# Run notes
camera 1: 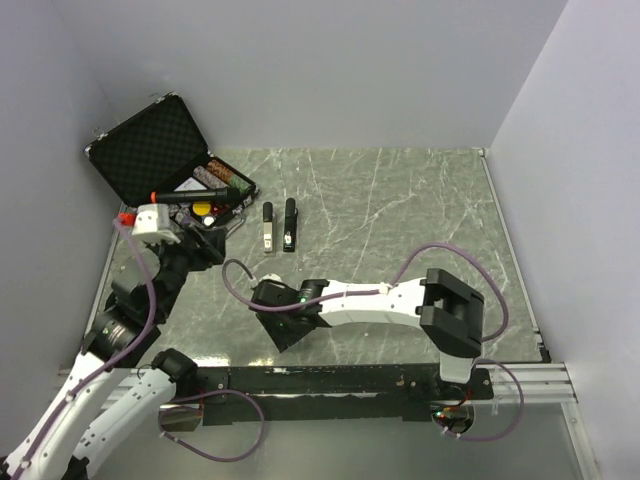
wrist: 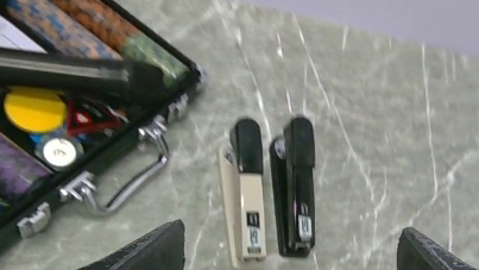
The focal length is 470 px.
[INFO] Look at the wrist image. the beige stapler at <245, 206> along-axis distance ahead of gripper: 18.2 centimetres
